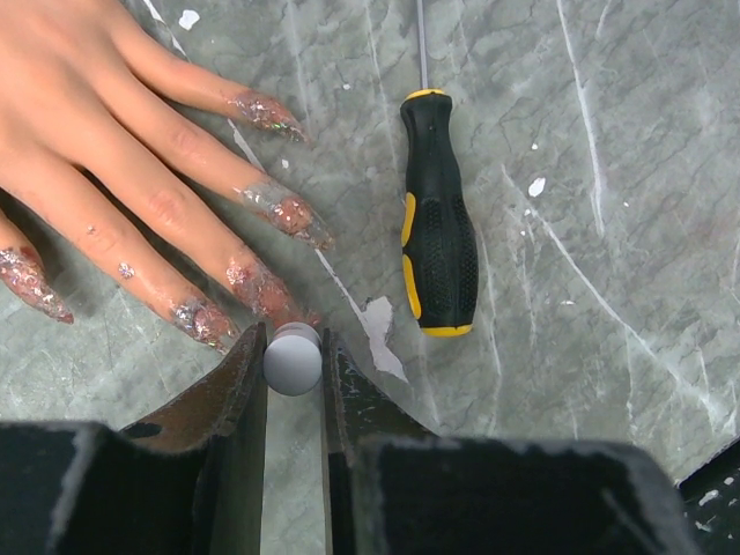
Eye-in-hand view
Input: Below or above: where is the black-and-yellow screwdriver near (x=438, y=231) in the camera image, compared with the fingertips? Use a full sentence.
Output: The black-and-yellow screwdriver near (x=438, y=231) appears above the fingertips in the camera image.
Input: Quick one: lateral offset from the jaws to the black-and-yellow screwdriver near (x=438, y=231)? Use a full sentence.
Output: For the fingers to line up with the black-and-yellow screwdriver near (x=438, y=231), the hand should shift 4.5 cm right.
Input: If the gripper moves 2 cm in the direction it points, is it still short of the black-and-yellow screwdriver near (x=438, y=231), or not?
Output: Yes
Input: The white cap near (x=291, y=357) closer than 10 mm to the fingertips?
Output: No
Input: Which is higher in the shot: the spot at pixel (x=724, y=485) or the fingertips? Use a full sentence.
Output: The fingertips are higher in the shot.
